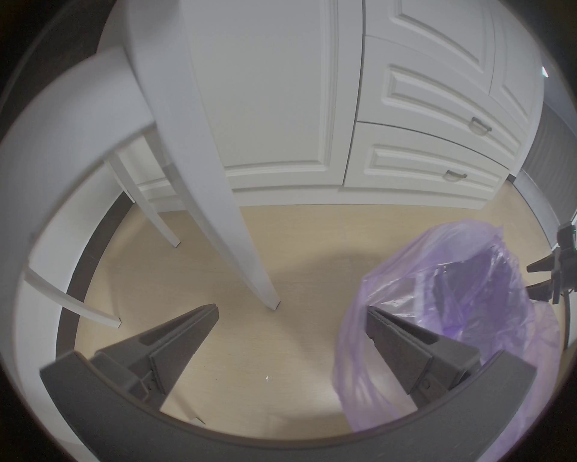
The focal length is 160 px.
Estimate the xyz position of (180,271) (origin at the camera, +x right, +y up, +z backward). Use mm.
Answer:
(-307, -113, -383)

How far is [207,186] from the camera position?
0.255ft

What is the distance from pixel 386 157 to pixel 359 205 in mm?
183

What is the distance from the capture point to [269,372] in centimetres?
23.7

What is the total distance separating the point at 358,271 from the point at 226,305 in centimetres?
32.5

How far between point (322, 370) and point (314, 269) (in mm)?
222

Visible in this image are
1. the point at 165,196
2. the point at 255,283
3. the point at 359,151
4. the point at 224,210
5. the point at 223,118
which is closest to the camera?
the point at 224,210

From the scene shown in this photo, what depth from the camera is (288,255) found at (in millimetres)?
399

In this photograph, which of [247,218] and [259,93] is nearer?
[259,93]

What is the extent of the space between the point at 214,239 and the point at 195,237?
0.42 m

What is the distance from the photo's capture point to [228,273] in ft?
1.23

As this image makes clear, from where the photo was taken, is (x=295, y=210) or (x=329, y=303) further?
(x=295, y=210)

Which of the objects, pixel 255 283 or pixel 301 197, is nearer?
pixel 255 283

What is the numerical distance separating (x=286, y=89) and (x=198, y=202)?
312 millimetres

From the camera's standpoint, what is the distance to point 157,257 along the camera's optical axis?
413 mm

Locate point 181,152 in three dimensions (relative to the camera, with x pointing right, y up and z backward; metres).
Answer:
(-0.048, 0.035, -0.057)

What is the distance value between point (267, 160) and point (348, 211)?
0.29 metres

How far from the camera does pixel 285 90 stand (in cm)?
24.1

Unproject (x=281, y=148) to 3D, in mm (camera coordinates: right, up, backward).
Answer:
(-16, 199, -345)

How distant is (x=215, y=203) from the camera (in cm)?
8.7

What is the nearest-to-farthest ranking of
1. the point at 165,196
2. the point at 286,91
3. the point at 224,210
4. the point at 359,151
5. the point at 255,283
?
the point at 224,210
the point at 255,283
the point at 286,91
the point at 359,151
the point at 165,196

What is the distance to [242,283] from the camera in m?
0.36

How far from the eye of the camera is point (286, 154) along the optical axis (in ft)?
1.18
